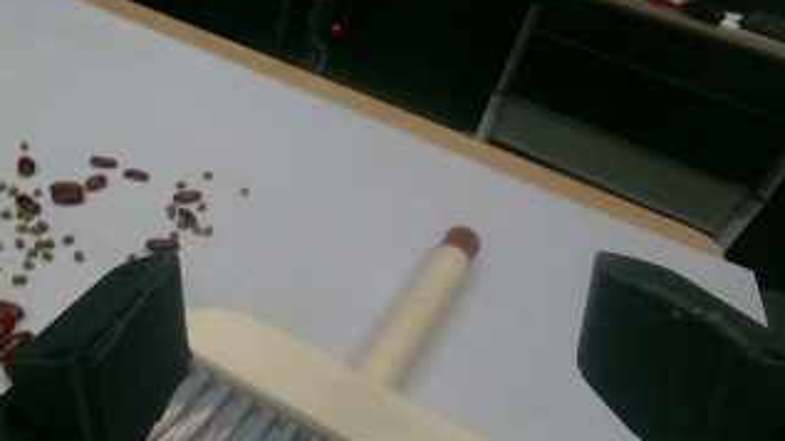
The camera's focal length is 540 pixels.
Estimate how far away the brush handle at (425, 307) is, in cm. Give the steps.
True span ≈ 2.0 cm
Opposite edges: (405, 295), (439, 316)
Span in the image = √((439 − 405)² + (316 − 295)²) = 40 px
Distance = focal length × true span / span in the image = 540 × 2.0 / 40 = 27.0 cm
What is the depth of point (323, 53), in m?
1.982
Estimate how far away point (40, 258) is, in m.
0.252
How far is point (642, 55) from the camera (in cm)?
146.3
